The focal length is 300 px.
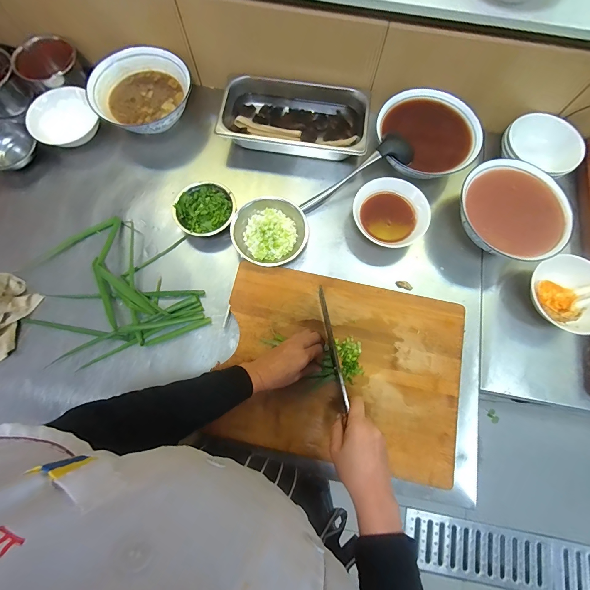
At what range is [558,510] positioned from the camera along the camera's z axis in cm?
123.4

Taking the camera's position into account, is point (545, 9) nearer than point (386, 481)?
No

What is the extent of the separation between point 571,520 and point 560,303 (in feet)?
4.057

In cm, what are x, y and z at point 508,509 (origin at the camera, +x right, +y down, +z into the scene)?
(87.4, 87.9, 123.3)

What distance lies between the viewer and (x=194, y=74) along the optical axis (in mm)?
714

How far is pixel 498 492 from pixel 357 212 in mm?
1400

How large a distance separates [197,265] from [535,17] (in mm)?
787

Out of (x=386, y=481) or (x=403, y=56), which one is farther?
(x=403, y=56)

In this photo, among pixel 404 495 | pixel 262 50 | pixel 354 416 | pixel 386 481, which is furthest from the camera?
pixel 404 495

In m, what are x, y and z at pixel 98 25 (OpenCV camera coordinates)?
(-0.586, -0.802, 0.897)

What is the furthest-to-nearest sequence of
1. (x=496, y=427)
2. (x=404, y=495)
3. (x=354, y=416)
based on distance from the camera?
(x=496, y=427) > (x=404, y=495) > (x=354, y=416)

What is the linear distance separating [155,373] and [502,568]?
152.6cm

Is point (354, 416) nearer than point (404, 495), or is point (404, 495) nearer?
point (354, 416)

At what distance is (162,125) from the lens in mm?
644

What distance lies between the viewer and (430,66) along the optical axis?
2.062ft

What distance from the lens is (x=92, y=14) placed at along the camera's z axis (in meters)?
0.863

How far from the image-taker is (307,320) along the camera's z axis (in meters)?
0.572

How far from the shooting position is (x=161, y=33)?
3.386ft

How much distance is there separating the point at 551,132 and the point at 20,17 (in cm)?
127.2

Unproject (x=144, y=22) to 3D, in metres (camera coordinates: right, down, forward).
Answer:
(-0.489, -0.884, 0.977)

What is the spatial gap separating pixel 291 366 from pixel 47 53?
93.8 cm

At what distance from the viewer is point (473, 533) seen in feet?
3.939

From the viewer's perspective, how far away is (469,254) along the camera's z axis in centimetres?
66.4
